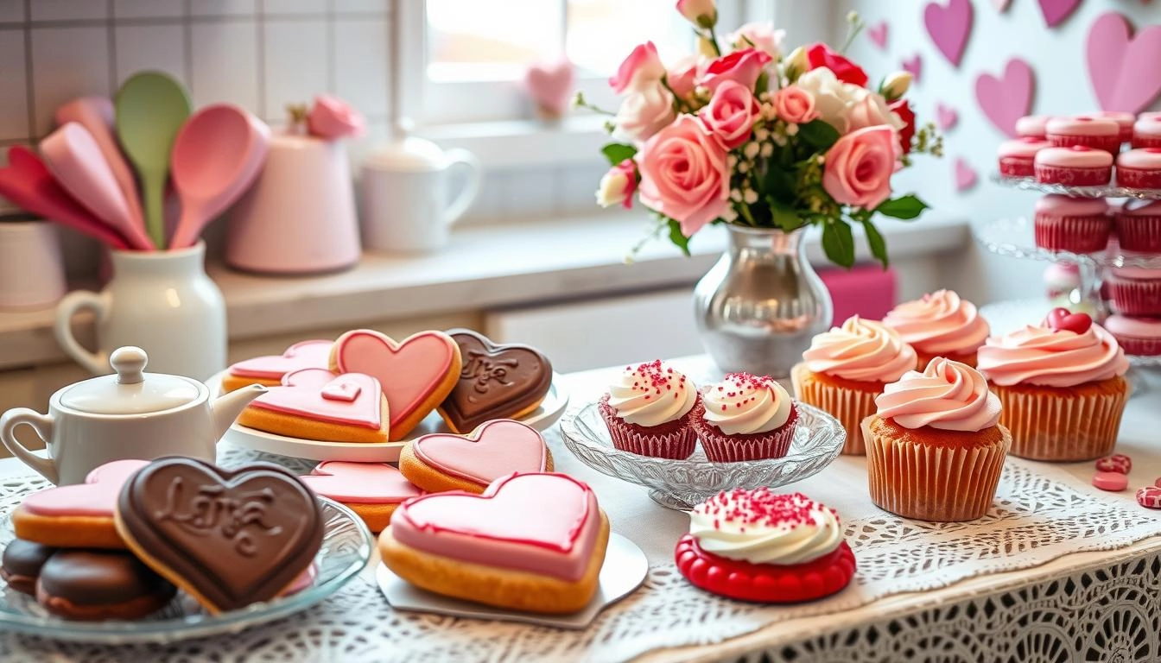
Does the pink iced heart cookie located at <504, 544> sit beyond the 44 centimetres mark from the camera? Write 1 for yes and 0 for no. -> 1
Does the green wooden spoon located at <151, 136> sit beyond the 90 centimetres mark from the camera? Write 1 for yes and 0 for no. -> 1
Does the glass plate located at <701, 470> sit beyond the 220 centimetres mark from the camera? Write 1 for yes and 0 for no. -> 0
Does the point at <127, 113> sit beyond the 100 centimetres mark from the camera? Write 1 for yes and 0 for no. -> 1
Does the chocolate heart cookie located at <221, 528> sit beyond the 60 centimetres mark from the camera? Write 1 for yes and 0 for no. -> 1
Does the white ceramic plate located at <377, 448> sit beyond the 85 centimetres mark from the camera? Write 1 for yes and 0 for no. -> 1
